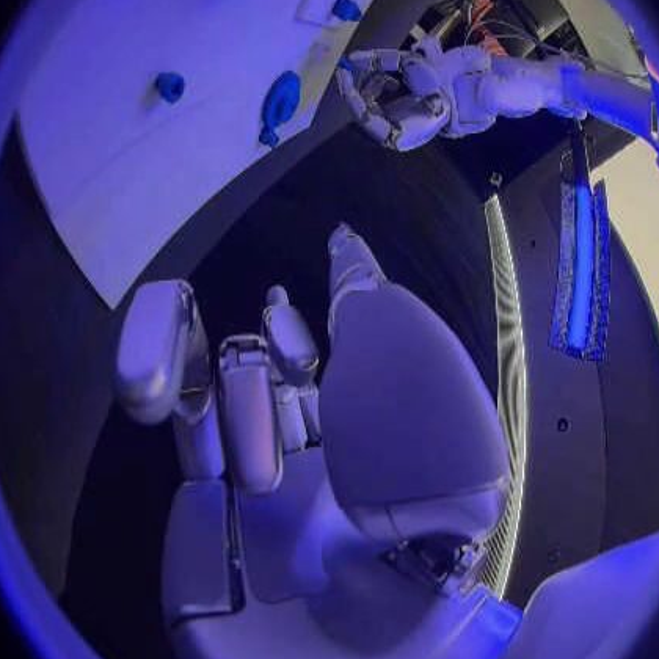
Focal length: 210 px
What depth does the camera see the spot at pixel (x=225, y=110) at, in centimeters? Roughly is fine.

The spot at pixel (x=225, y=110) sits about 14 centimeters away.

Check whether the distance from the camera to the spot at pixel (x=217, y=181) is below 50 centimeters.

Yep.

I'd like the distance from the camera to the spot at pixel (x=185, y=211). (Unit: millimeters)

182 millimeters, roughly.

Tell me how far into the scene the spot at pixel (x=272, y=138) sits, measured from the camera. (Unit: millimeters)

The camera is 224 millimeters from the spot at pixel (x=272, y=138).

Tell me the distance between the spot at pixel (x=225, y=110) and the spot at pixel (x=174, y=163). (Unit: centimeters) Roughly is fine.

About 6 centimeters, straight-line.

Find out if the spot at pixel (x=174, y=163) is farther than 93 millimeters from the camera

Yep.

